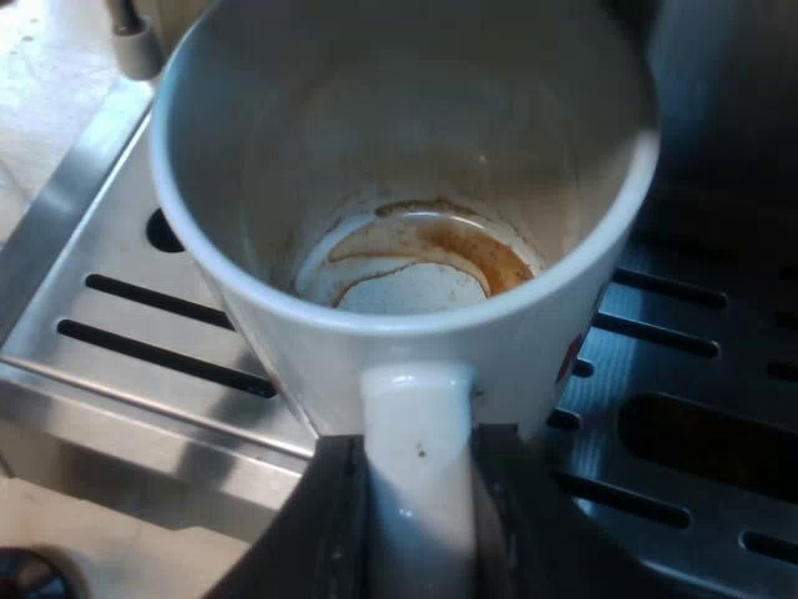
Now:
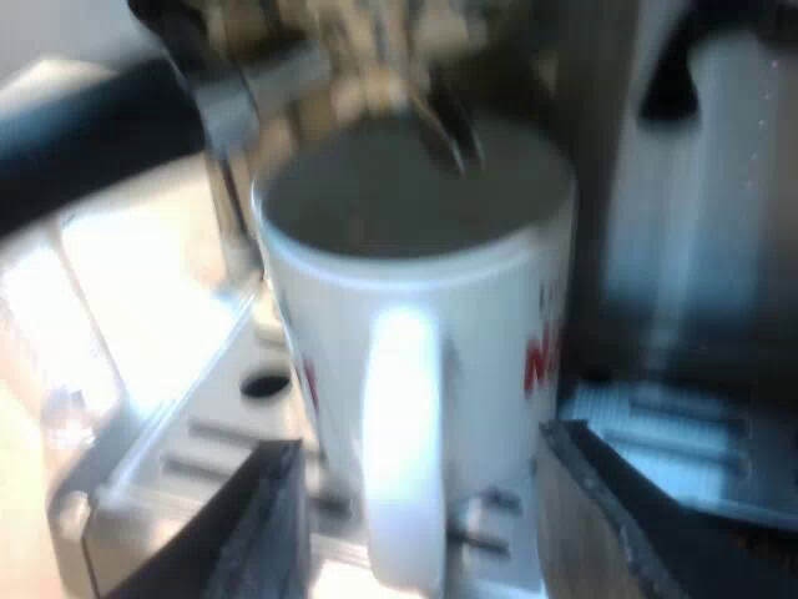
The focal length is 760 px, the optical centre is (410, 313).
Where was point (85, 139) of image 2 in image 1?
out of view
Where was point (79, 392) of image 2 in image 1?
out of view
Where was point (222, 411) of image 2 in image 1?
[122, 258]
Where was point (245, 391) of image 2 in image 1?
[148, 236]
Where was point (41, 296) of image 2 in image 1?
out of view
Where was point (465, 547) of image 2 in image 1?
hidden
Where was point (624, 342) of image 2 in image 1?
hidden
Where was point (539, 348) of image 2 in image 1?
moved
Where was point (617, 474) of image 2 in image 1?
on the gripper
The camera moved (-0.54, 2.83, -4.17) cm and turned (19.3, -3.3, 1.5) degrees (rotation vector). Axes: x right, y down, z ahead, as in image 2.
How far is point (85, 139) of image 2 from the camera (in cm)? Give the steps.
In image 1: out of view, so can't triangulate
Depth by eye: about 13.1 cm
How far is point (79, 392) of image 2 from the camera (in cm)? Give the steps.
In image 1: out of view, so can't triangulate
Depth by eye: about 31.4 cm
